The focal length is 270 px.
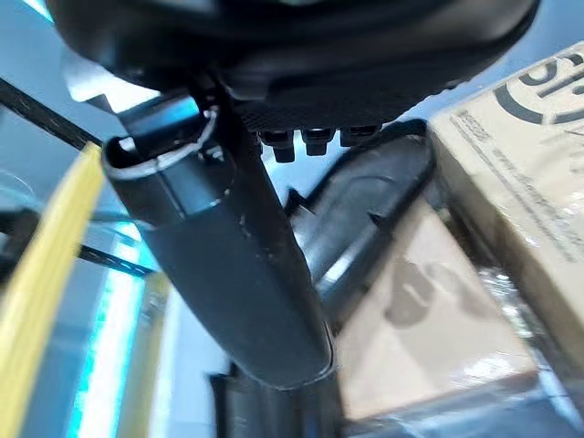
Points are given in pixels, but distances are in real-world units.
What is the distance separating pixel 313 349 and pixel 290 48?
72mm

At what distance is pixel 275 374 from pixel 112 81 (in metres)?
0.080

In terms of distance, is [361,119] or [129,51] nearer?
[129,51]

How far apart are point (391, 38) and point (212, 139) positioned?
0.033 metres

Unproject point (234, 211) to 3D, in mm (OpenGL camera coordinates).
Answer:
(-11, 3, -53)

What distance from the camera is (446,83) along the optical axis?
52 millimetres

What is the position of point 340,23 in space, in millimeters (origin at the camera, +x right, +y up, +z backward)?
(7, 30, -41)

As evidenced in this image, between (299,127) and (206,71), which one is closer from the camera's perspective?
(206,71)

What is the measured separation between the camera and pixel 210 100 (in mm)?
51

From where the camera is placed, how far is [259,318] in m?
0.067

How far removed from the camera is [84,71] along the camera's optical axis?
0.156 feet

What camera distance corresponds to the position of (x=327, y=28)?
4.1 cm

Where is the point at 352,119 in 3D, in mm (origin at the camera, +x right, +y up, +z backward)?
(15, 26, -68)

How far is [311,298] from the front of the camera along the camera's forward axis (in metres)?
0.073

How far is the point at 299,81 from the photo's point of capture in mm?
50

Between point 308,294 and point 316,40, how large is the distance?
0.181 feet

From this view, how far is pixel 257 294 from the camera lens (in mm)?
63

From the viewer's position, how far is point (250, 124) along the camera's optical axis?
0.068 meters
